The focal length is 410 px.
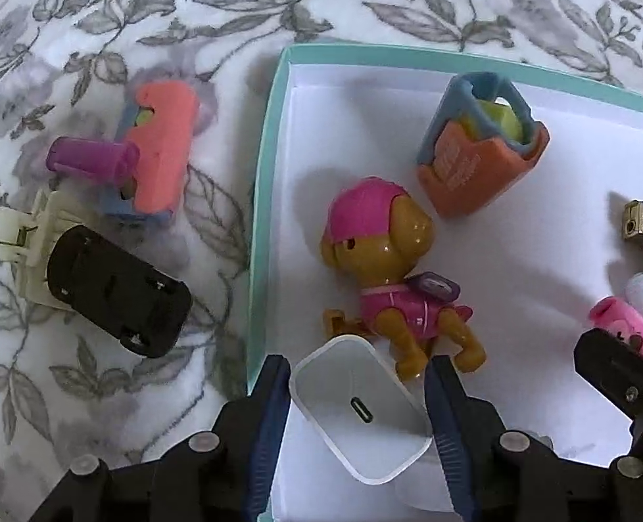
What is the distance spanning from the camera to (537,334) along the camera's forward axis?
16.3 centimetres

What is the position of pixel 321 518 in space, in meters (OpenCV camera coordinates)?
(-0.002, 0.109, 0.147)

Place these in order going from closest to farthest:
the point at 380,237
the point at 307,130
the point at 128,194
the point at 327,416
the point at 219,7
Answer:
the point at 327,416
the point at 380,237
the point at 128,194
the point at 307,130
the point at 219,7

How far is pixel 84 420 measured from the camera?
0.518ft

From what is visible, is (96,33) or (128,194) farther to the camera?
(96,33)

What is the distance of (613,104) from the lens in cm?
17.5

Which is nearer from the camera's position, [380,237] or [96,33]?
[380,237]

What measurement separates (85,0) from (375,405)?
32.7cm

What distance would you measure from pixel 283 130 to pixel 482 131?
0.096m

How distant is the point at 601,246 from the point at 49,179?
299mm

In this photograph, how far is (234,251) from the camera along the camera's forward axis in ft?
0.576

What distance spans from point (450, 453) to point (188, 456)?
5.8cm

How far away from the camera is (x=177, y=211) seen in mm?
180

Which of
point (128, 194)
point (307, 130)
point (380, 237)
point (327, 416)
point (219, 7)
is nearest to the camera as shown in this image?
point (327, 416)

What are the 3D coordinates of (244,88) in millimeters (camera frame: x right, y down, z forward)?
(-41, -89, 194)

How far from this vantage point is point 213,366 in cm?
16.5

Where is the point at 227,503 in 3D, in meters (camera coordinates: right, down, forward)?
(-0.018, 0.045, 0.064)

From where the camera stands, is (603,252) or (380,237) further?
(603,252)

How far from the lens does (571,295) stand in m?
0.167

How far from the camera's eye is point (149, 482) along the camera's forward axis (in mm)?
69

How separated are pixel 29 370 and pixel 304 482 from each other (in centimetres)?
14.8

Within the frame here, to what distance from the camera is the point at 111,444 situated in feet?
0.511

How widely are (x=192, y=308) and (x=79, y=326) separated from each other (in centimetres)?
6.2
